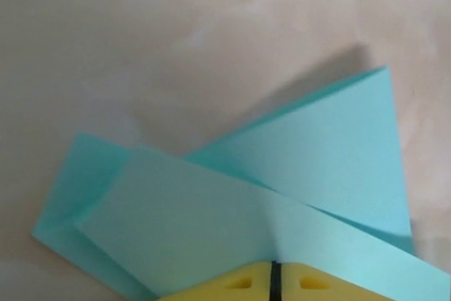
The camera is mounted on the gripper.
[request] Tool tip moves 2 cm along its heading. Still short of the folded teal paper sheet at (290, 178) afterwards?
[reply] No
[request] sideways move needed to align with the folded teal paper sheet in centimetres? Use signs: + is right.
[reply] +0.3
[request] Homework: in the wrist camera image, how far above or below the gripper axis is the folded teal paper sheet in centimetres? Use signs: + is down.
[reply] -2.1
